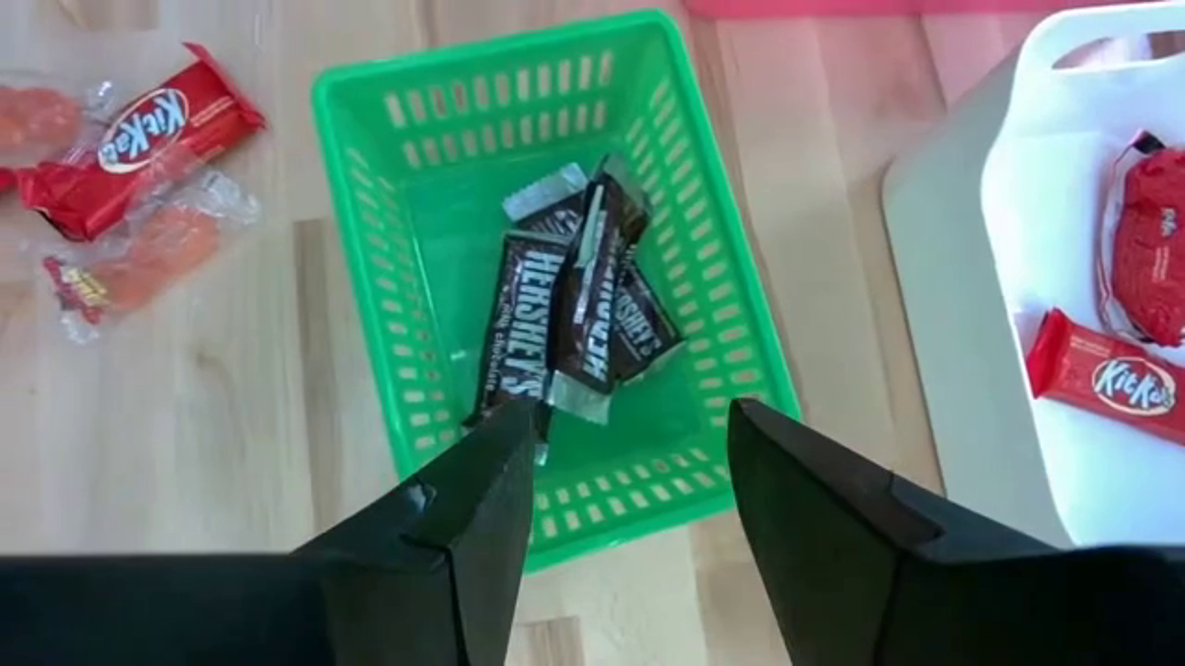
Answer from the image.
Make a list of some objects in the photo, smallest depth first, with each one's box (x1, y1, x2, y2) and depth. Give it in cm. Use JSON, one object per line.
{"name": "white plastic bin", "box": [883, 2, 1185, 546], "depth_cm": 18.9}
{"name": "orange wrapped candy", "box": [43, 170, 259, 342], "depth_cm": 19.8}
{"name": "Hershey's chocolate bar", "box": [548, 155, 648, 424], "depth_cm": 20.1}
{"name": "Hershey's chocolate bar", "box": [467, 231, 567, 426], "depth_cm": 21.1}
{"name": "red KitKat wrapper", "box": [17, 44, 265, 240], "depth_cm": 21.1}
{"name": "green plastic basket", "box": [315, 11, 798, 572], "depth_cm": 21.3}
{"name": "Hershey's chocolate bar", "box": [611, 261, 683, 381], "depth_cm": 21.6}
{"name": "Hershey's chocolate bar", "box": [504, 163, 589, 237], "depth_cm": 22.3}
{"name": "red KitKat wrapper", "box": [1026, 309, 1185, 444], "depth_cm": 23.3}

